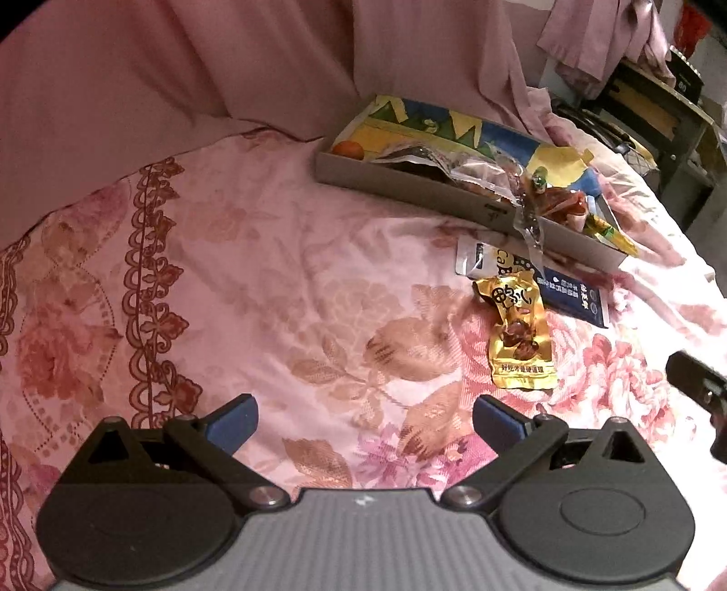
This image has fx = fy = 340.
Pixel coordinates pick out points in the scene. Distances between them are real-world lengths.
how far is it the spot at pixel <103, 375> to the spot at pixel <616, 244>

Estimated: 450 mm.

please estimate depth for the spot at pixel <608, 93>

It's 606 mm away.

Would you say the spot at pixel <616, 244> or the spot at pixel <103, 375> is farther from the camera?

Looks like the spot at pixel <616, 244>.

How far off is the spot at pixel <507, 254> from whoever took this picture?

About 286 mm.

